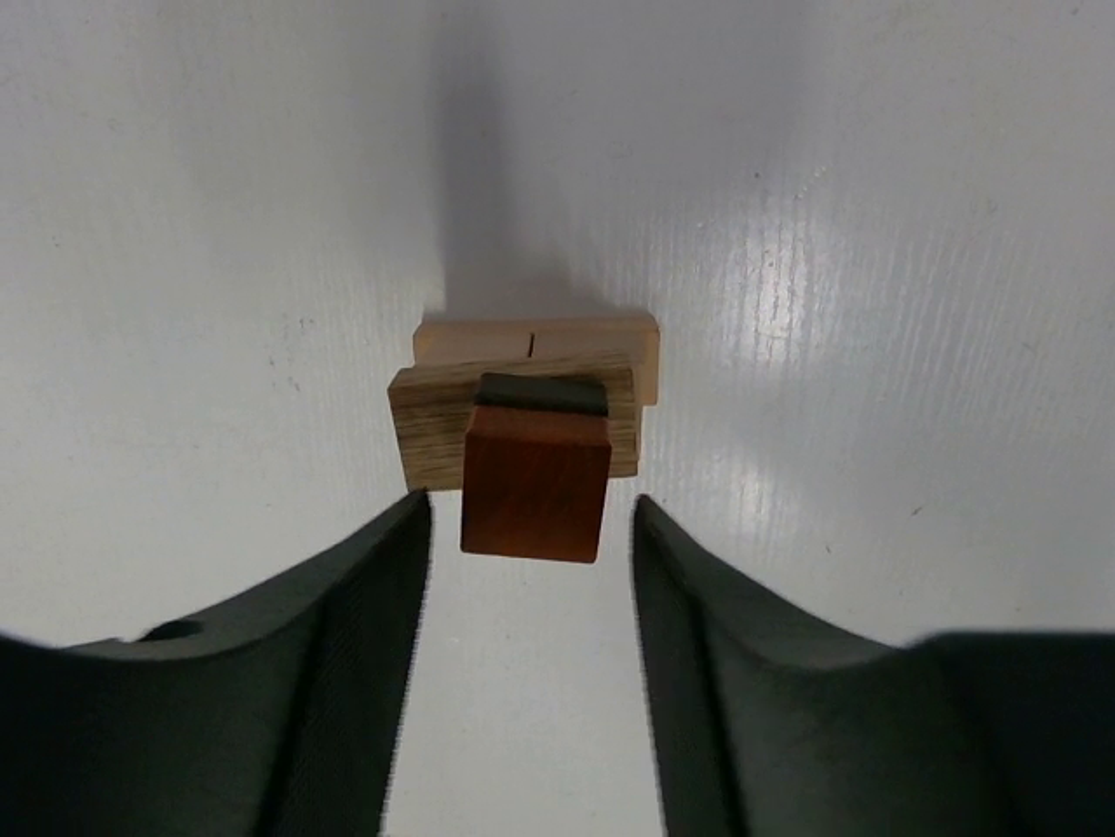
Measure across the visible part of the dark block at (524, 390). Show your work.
Actual size ≈ 3.0 cm
Edges: (477, 387), (607, 398)
Size in pixels = √((607 − 477)² + (398 − 387)²) = 130 px
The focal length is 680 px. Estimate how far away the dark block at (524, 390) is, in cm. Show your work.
Distance = focal length × actual size ÷ size in pixels = 680 × 3.0 ÷ 130 = 15.7 cm
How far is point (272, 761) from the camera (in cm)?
6.8
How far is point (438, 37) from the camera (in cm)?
18.4
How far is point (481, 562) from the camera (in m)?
0.257
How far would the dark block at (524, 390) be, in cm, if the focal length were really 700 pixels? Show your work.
Distance = focal length × actual size ÷ size in pixels = 700 × 3.0 ÷ 130 = 16.2 cm
